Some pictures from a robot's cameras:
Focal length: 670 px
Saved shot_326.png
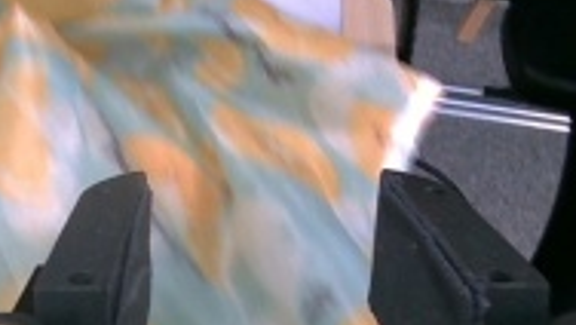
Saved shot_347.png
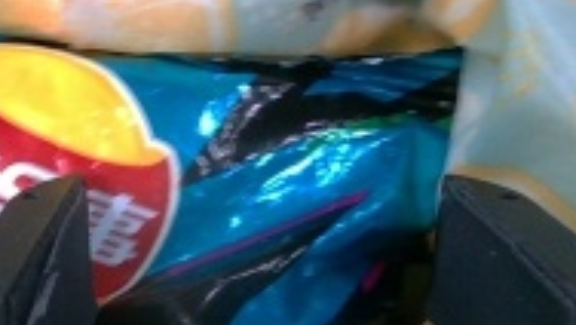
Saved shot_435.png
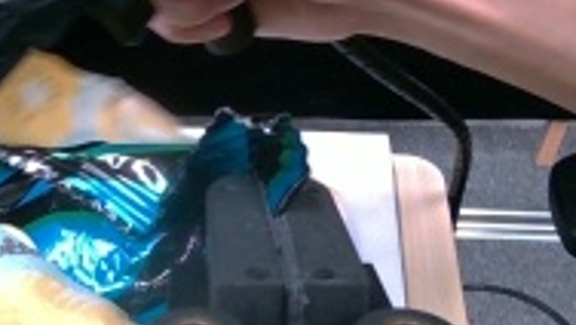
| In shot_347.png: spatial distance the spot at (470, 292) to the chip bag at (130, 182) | 2 in |
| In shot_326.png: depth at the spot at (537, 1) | 15 in |
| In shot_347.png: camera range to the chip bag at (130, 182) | 4 in |
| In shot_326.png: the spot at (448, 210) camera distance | 4 in |
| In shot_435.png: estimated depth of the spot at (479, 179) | 60 in |
